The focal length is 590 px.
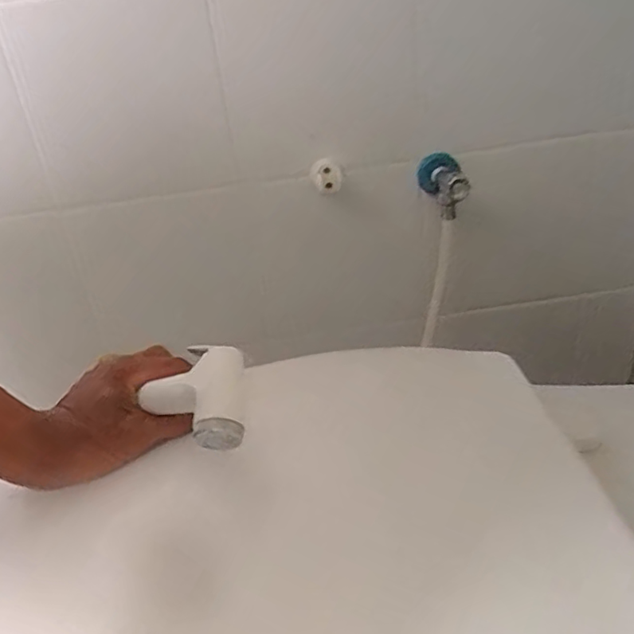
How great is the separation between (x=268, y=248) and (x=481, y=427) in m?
0.42

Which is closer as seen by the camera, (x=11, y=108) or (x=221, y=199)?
(x=11, y=108)

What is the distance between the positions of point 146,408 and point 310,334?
0.40 metres

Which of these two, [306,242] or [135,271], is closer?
[306,242]

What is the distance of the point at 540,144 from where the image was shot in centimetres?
66.9

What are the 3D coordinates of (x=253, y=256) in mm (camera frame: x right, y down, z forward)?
(-84, -80, 782)

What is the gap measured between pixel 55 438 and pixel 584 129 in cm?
61.9

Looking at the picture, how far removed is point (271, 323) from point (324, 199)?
0.22 meters

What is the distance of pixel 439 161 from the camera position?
0.67m

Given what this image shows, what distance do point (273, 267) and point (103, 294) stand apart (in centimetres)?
27.7

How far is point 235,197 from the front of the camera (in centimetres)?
74.0

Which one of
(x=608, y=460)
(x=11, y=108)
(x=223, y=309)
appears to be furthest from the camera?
(x=223, y=309)

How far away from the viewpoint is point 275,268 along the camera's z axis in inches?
30.58

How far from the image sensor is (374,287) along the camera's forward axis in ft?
2.37

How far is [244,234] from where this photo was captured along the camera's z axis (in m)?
0.77

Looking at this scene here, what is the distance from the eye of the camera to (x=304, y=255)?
2.430 ft

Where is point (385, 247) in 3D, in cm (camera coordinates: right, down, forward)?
(7.8, -8.0, 67.4)

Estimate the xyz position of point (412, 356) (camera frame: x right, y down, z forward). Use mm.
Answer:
(82, 34, 502)

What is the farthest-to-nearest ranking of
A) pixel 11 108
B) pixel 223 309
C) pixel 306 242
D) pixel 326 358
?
pixel 223 309 → pixel 306 242 → pixel 11 108 → pixel 326 358

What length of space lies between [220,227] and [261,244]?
62 mm

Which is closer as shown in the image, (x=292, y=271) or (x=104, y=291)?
(x=292, y=271)

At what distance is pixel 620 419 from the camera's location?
18.92 inches

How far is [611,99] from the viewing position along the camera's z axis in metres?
0.59
